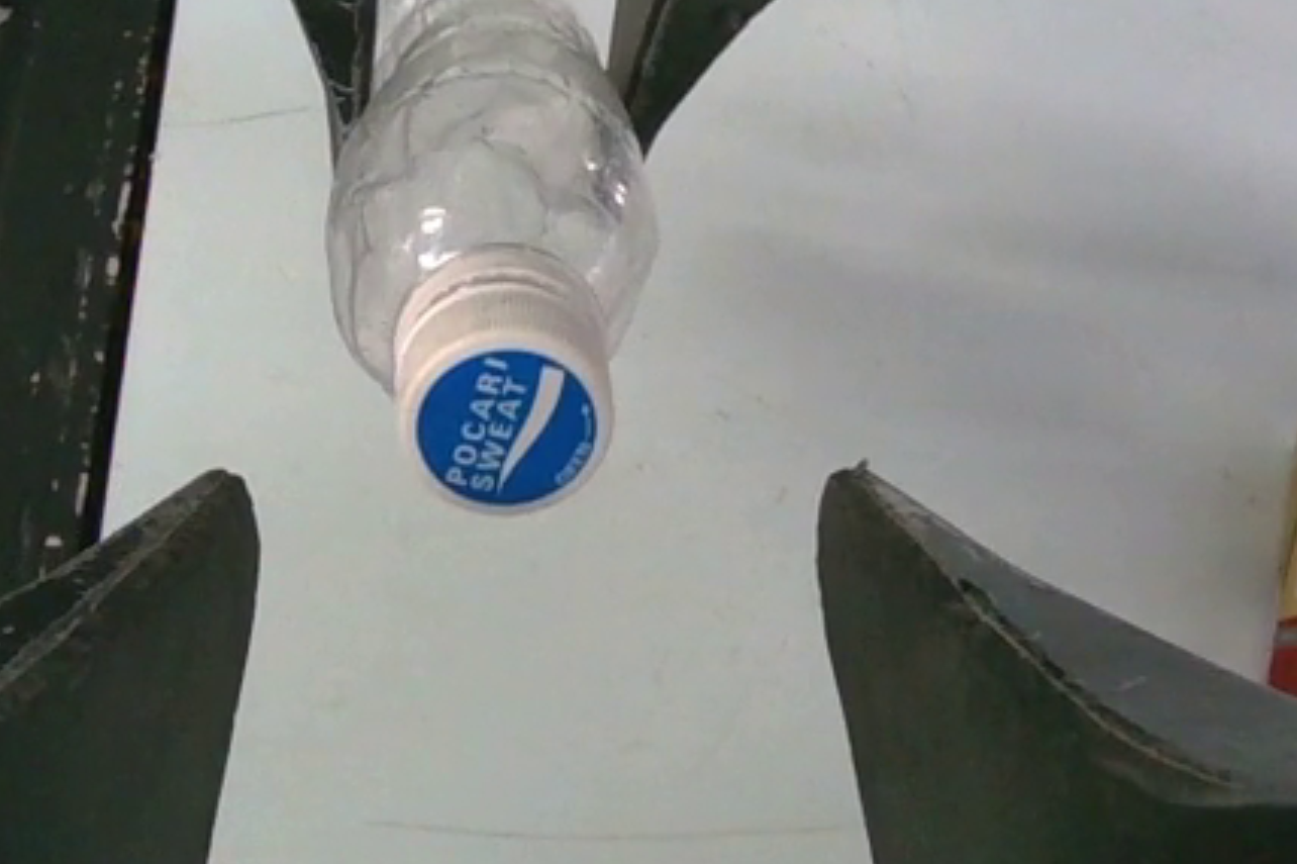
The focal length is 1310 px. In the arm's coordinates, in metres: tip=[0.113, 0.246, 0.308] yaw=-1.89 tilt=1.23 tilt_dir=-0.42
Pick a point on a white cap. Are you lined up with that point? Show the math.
White cap: at (504, 404)
Spot straight below the gripper: (287, 686)
Offset right in the image: about 0.003 m
Offset up in the image: about 0.018 m
Image right, in the arm's axes = (cos(yaw), sin(yaw)) = (cos(-1.89), sin(-1.89)) = (-0.314, -0.949)
Image up, in the arm's axes = (-sin(yaw), cos(yaw)) = (0.949, -0.314)
Move = offset right * image right + offset up * image up = 0.003 * (-0.314, -0.949) + 0.018 * (0.949, -0.314) = (0.016, -0.008) m
New position = tip + move = (0.113, 0.246) + (0.016, -0.008) = (0.129, 0.238) m
Length of the move = sqrt(0.016^2 + (-0.008)^2) = 0.018 m
Lined up (within 0.02 m)? 0.018 < 0.02, so yes
